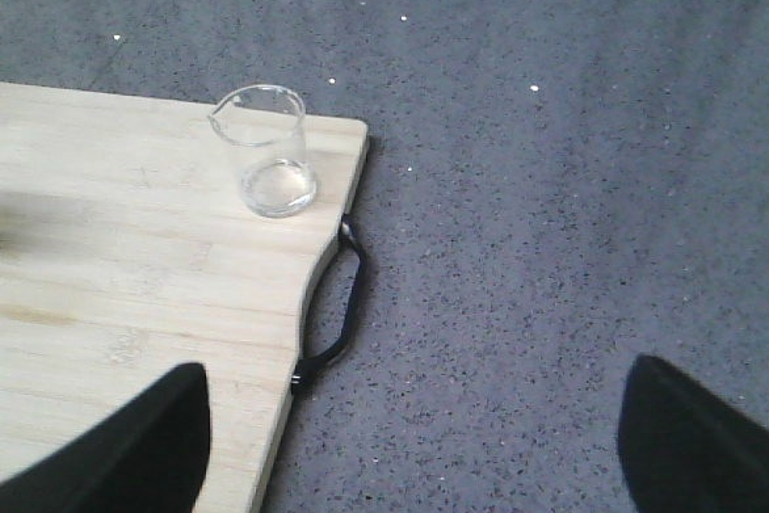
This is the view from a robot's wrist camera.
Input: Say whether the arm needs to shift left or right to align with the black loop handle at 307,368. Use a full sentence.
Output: The black loop handle at 307,368 is positioned to the gripper's left.
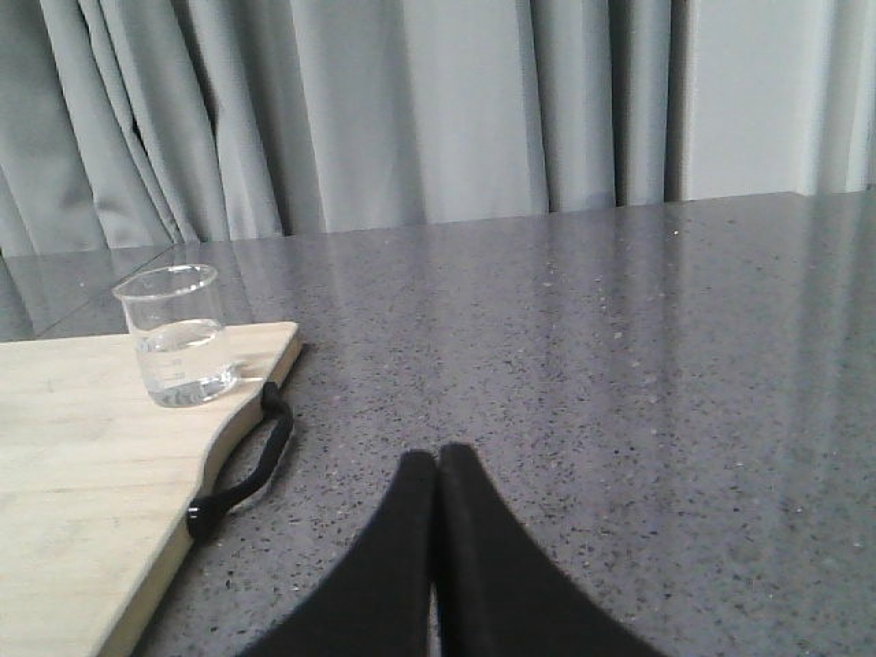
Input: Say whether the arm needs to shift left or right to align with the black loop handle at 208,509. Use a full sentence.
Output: The black loop handle at 208,509 is positioned to the gripper's left.
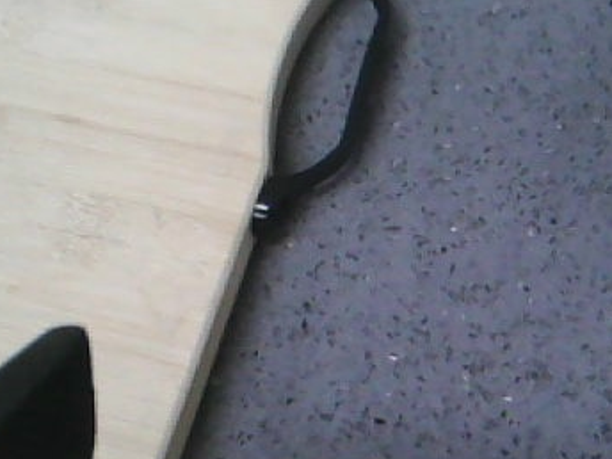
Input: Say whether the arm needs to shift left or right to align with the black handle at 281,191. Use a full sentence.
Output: The black handle at 281,191 is positioned to the gripper's left.
